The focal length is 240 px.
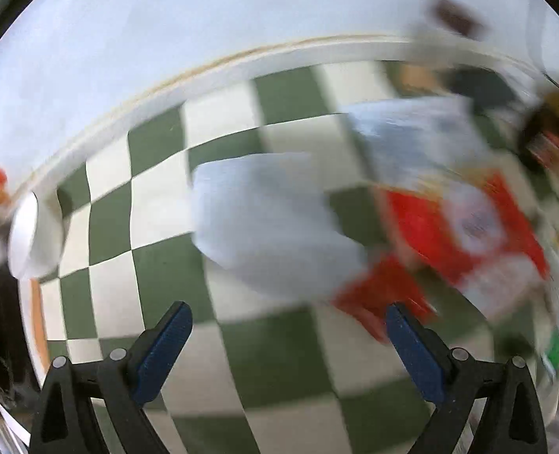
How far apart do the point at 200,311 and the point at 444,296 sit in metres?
0.213

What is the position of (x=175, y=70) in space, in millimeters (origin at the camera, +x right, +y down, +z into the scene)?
(-113, -168, 201)

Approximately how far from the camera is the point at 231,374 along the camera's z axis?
0.170 metres

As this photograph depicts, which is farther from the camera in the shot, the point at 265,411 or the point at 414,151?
the point at 414,151

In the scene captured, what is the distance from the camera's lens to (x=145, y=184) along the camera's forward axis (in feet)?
0.759

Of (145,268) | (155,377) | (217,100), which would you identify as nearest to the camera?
(155,377)

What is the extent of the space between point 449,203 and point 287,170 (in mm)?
154

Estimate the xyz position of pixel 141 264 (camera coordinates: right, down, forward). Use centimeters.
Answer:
(-13.5, 3.5, 20.6)

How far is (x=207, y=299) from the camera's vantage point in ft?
0.626

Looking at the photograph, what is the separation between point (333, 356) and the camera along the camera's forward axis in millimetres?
168

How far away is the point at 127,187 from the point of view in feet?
0.769

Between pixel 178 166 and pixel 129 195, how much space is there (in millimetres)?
68

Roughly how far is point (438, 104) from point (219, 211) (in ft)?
0.916

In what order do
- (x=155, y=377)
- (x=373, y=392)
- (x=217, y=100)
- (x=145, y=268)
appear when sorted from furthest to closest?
(x=217, y=100)
(x=145, y=268)
(x=373, y=392)
(x=155, y=377)

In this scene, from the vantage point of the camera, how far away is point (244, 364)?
0.171 metres

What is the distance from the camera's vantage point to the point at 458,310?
164mm

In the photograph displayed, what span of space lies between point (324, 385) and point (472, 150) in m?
0.293

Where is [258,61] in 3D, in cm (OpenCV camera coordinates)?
(-2.5, -18.3, 22.2)

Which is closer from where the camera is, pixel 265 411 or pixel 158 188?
pixel 265 411

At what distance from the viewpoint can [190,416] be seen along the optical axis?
15.9 centimetres

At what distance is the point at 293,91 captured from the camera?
0.243 meters

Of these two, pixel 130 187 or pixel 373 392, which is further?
pixel 130 187

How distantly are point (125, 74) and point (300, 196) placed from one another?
0.229 meters
